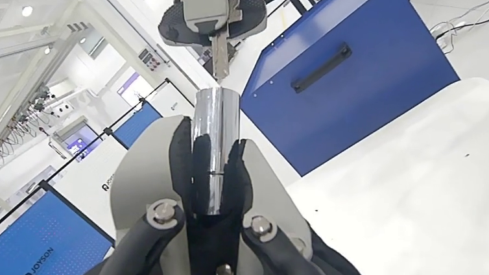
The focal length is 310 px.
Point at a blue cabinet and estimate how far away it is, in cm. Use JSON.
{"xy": [349, 61], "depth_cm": 64.5}
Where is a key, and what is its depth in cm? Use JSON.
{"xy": [219, 61], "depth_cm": 15.5}
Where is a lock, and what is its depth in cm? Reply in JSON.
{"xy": [214, 139], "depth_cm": 12.3}
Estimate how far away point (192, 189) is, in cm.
11.6
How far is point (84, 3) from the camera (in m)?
5.313
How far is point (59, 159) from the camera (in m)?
5.810
